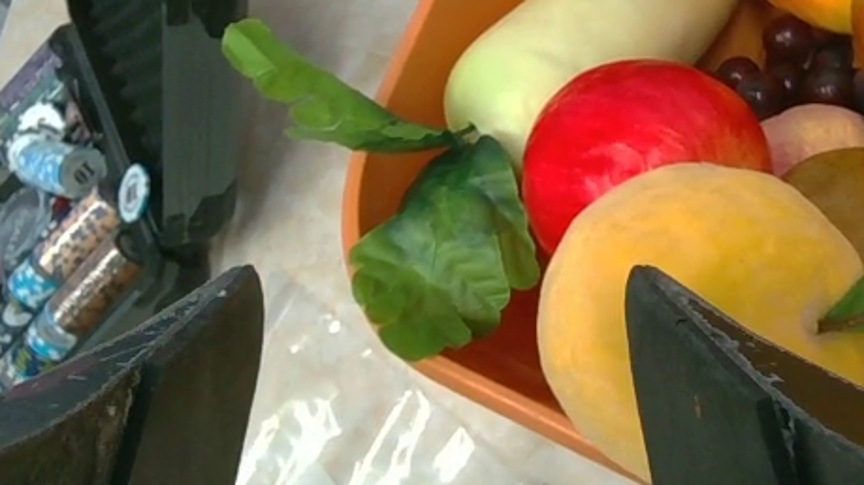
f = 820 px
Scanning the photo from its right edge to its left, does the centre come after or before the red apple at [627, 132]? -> after
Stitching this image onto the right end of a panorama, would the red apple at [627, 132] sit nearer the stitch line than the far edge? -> no
